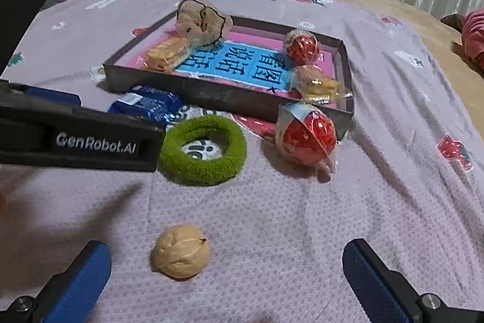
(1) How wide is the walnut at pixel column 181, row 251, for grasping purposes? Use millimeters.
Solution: 34 millimeters
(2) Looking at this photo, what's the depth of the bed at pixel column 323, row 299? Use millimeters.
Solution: 160 millimeters
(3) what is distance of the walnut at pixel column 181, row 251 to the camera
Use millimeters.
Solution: 158 millimeters
